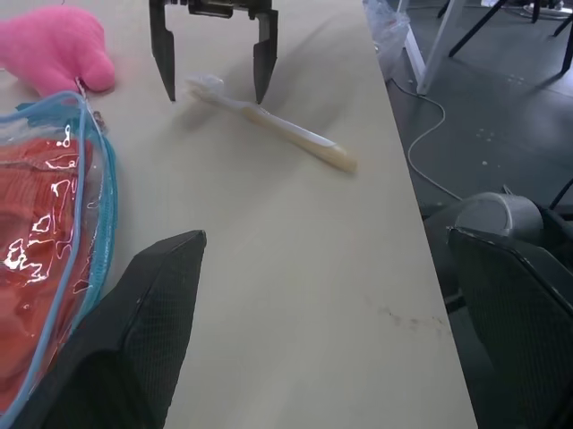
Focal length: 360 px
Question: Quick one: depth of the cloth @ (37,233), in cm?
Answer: 21.9cm

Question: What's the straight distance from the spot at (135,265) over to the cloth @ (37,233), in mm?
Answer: 191mm

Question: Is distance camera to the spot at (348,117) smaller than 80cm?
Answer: yes

